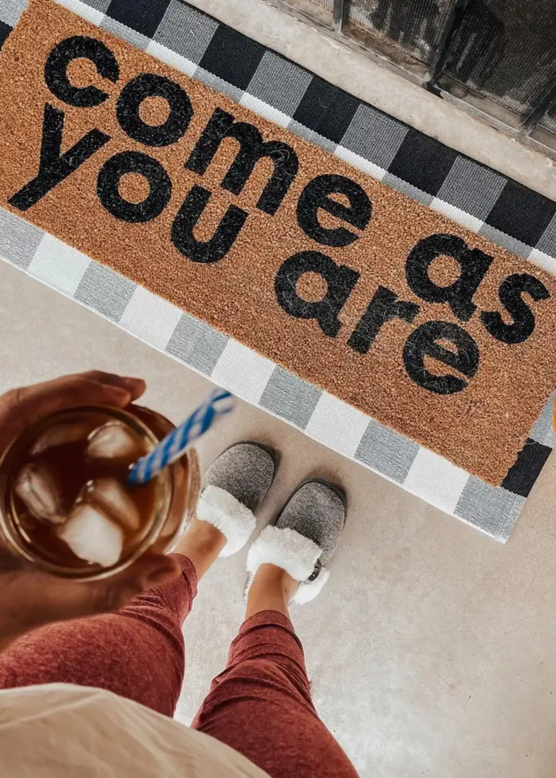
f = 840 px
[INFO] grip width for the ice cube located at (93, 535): 0.027 meters
